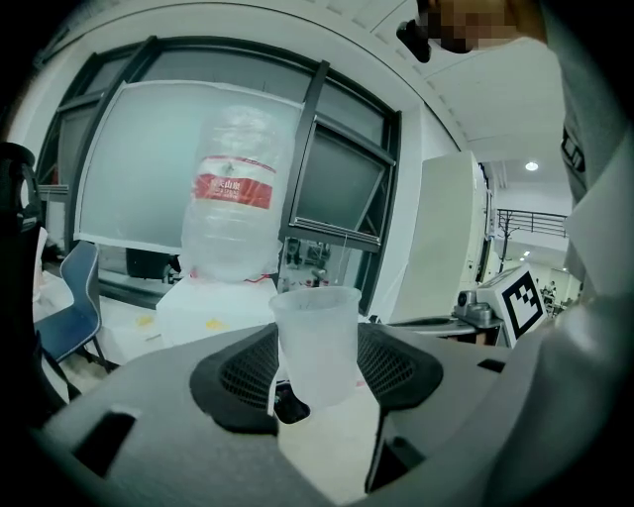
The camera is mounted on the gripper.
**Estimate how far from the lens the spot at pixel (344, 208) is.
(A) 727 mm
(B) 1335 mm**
B

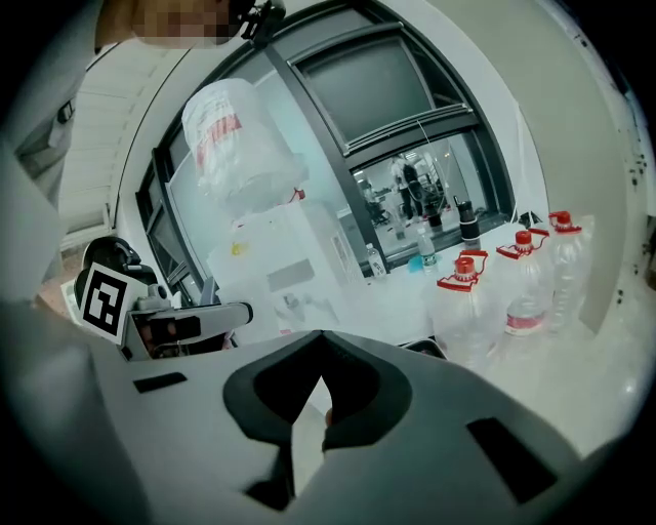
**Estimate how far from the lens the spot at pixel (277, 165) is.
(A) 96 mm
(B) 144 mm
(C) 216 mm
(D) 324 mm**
D

